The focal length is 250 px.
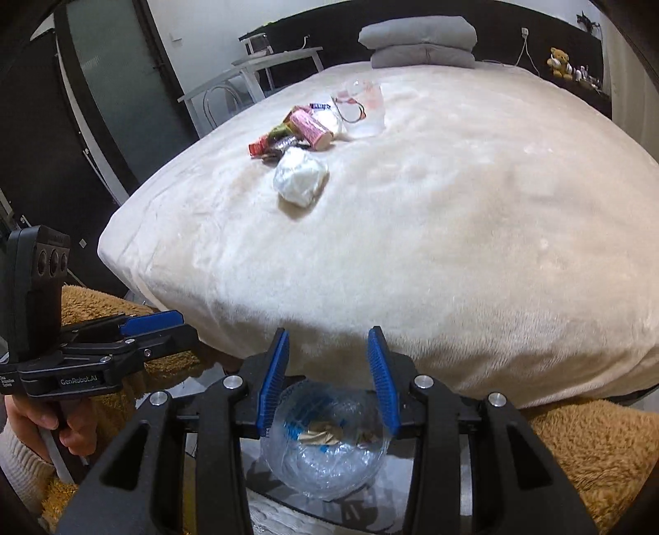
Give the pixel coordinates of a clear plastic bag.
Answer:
[330,461]

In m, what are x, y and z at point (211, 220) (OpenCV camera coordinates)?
(-0.146, -0.067, 0.293)

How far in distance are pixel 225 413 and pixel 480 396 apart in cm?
22.1

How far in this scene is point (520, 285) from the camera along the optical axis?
0.471 feet

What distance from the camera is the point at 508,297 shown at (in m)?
0.144

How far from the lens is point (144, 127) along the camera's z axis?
1028 mm

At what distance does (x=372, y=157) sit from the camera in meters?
0.258

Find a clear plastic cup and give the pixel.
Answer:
(362, 108)

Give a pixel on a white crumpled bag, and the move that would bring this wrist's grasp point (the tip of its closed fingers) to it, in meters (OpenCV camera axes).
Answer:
(300, 179), offset (-0.026, -0.126, 0.100)

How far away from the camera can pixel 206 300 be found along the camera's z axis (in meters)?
0.249

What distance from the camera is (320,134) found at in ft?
0.952

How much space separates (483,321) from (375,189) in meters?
0.151

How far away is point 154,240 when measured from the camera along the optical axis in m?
0.316

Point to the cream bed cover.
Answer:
(452, 247)

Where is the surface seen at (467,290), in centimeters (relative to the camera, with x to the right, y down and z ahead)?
(9.9, 1.2, 15.8)

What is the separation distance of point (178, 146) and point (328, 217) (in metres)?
1.622

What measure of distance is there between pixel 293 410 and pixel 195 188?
47.5cm

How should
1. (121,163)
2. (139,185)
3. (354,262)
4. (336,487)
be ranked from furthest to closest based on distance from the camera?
(139,185) > (121,163) > (336,487) > (354,262)

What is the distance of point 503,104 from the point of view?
0.331 meters

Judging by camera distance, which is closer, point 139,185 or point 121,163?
point 121,163

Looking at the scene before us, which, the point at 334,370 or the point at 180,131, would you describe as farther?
the point at 180,131
